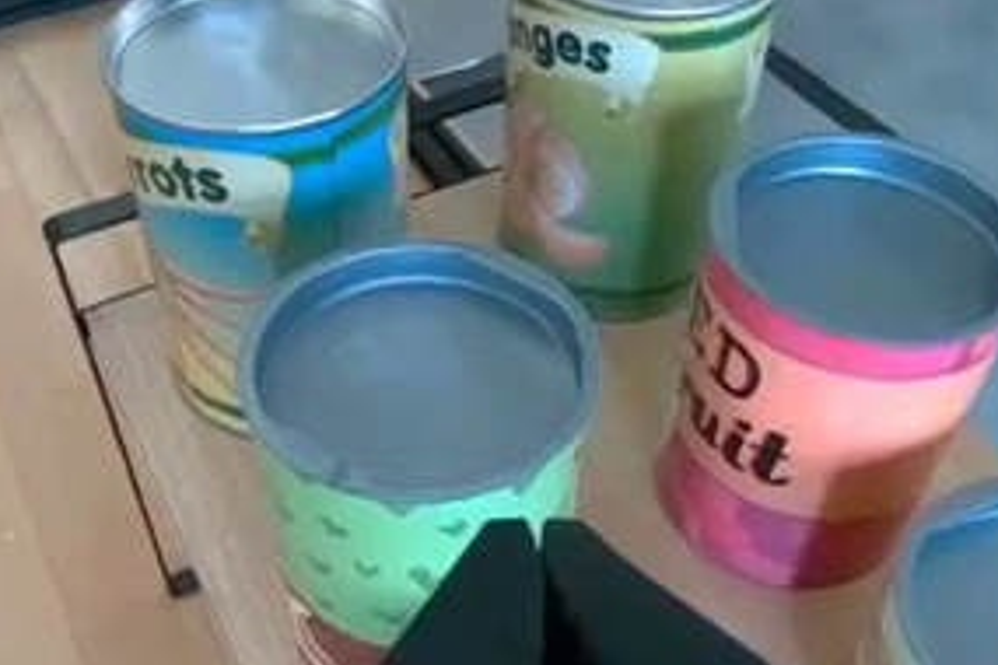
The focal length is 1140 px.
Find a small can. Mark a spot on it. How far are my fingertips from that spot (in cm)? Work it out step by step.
Where the fingertips would meet: at (541, 599), depth ≈ 10.9 cm
Small can: at (873, 260), depth ≈ 23.0 cm
Ahead = object depth - fingertip depth = 23.0 - 10.9 = 12.1 cm
Right of the fingertips ≈ 7.9 cm
Down from the fingertips ≈ -4.8 cm
Total distance = √(ahead² + right² + down²) = √(12.1² + 7.9² + (-4.8)²) = 15.2 cm
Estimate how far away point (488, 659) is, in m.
0.077
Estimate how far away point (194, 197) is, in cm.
24.3
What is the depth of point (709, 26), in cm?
26.1
